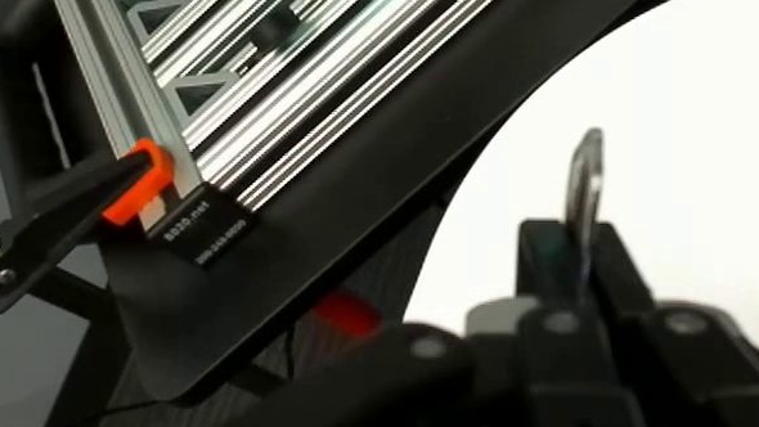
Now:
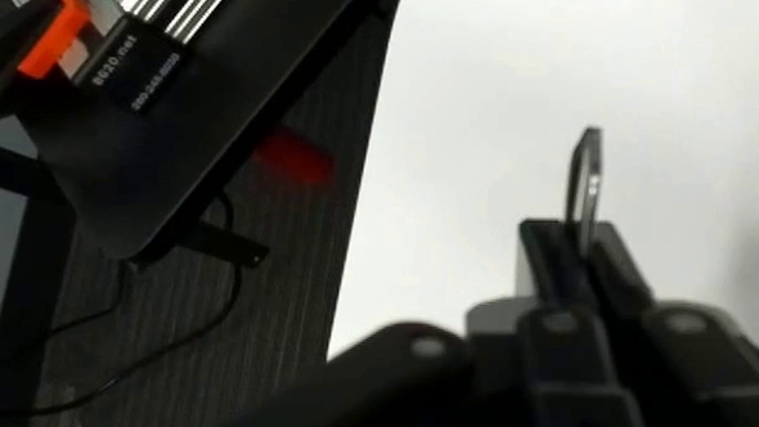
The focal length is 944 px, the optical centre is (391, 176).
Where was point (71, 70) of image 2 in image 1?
[148, 223]
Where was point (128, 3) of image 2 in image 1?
[208, 172]
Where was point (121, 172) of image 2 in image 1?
[176, 318]
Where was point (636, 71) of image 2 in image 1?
hidden
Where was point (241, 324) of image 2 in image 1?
out of view
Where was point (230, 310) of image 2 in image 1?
hidden
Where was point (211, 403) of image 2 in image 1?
out of view
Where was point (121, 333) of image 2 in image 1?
[172, 425]
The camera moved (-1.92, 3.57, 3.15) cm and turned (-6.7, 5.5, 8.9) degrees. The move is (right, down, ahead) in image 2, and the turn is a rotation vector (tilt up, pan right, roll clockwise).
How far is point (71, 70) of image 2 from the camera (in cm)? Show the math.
Match in image 1: (148, 223)
Lens distortion: small
Without the rotation = (148, 223) rotated by (6.7, -5.5, -8.9) degrees = (51, 158)
Shift in y = 158 - 70 = 88 px
Pixels from centre = 158 - 176 = -18 px
Depth = (focal length * move down - pixels from centre * move ahead) / shift = (944 * 3.57 - (-18) * 3.15) / 88 = (3370.08 - (-56.7)) / 88 = 3426.78 / 88 = 38.9 cm
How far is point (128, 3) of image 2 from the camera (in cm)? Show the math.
Match in image 1: (208, 172)
Lens distortion: small
Without the rotation = (208, 172) rotated by (6.7, -5.5, -8.9) degrees = (104, 97)
Shift in y = 97 - 3 = 94 px
Pixels from centre = 97 - 176 = -79 px
Depth = (focal length * move down - pixels from centre * move ahead) / shift = (944 * 3.57 - (-79) * 3.15) / 94 = (3370.08 - (-248.85)) / 94 = 3618.93 / 94 = 38.5 cm
